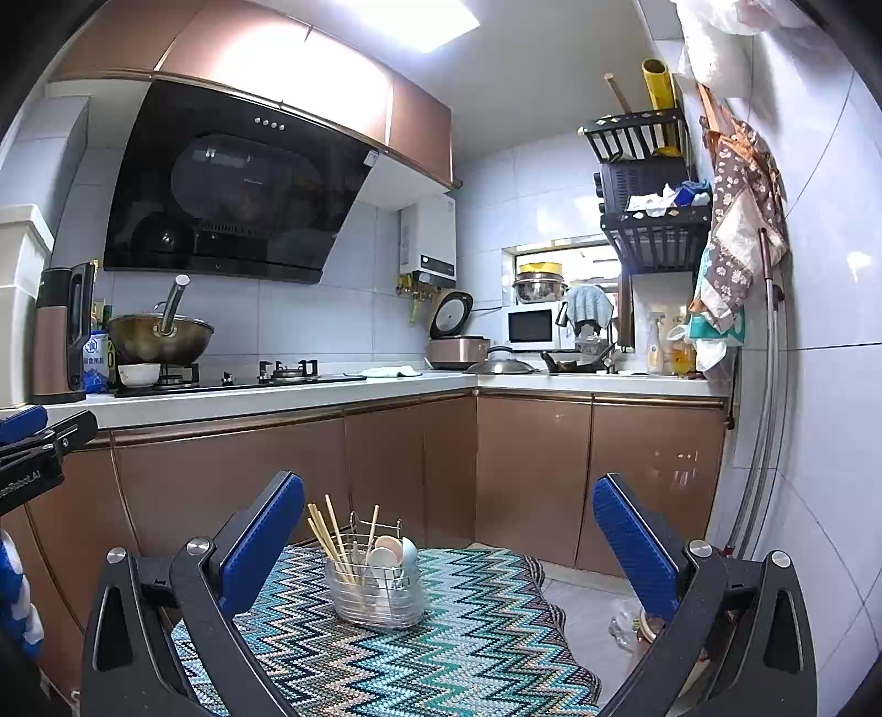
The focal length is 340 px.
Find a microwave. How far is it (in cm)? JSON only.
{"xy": [531, 327], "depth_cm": 171.3}
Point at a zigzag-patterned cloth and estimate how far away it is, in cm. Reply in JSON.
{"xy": [488, 648], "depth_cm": 36.6}
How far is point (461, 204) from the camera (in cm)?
197.9
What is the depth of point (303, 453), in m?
0.73
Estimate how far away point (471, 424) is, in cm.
128.7
